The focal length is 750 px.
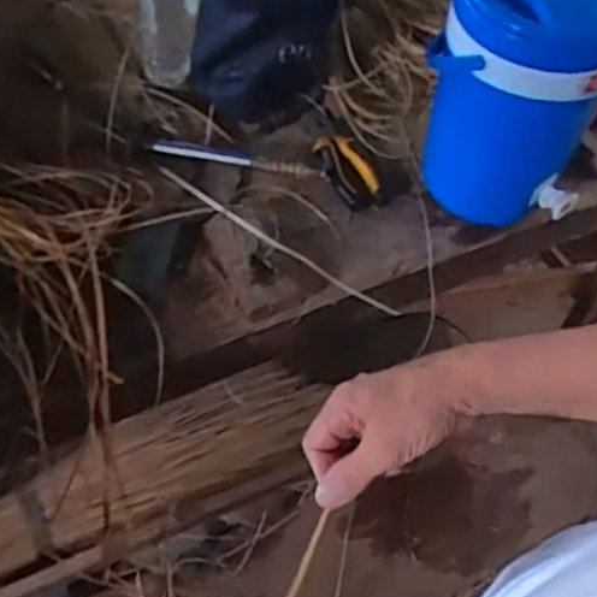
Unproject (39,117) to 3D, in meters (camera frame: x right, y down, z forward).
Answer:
(-0.311, -0.218, 0.895)

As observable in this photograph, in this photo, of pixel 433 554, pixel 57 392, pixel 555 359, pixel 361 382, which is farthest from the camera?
pixel 433 554

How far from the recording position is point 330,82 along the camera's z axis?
924mm

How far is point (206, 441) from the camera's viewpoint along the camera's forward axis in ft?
4.22

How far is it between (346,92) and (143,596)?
83.0 cm

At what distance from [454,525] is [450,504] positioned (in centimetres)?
3.4

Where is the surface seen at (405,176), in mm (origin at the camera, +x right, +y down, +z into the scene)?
(124, -142, 862)

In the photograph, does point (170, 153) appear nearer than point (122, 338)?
No

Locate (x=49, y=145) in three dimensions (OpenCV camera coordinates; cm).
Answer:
(-29.0, -18.0, 87.3)

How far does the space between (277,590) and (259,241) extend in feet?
2.46

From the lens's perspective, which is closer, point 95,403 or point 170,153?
point 95,403

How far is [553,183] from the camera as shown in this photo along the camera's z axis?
801 mm

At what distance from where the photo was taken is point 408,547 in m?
1.26

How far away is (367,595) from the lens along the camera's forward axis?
124.4 cm

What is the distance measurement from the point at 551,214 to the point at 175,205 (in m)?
0.42

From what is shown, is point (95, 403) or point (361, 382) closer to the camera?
point (361, 382)

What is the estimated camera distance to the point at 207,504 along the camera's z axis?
1.24 metres

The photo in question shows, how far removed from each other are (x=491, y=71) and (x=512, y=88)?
0.02 metres

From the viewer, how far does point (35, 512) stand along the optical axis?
1.18 metres

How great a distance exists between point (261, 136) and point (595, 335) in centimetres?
52.3

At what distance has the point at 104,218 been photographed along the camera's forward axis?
0.76m

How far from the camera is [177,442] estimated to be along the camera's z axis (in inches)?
49.95

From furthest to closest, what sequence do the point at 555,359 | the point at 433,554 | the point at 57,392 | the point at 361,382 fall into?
the point at 433,554, the point at 57,392, the point at 361,382, the point at 555,359
